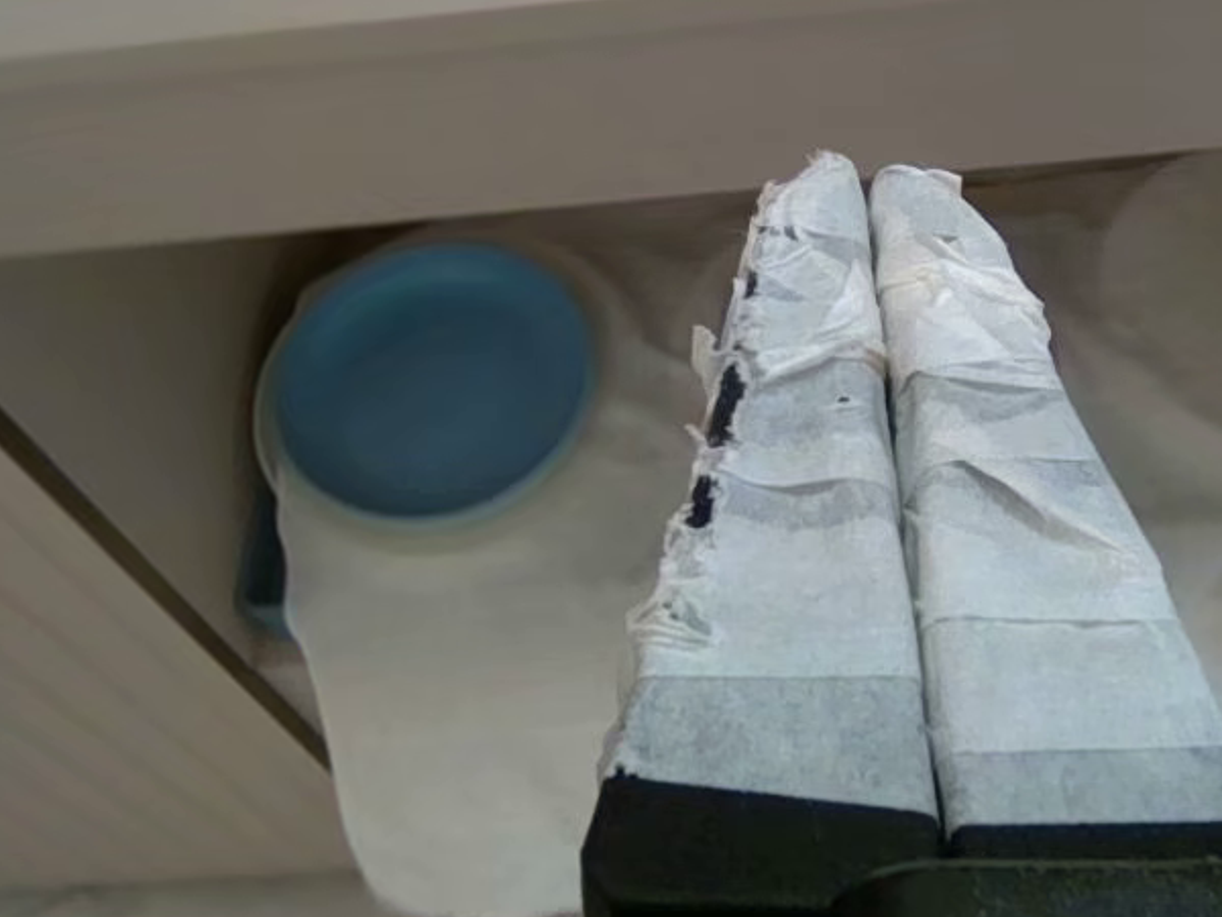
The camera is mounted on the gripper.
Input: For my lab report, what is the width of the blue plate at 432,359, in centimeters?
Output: Something like 19.8 cm.
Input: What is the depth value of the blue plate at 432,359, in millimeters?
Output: Roughly 854 mm.
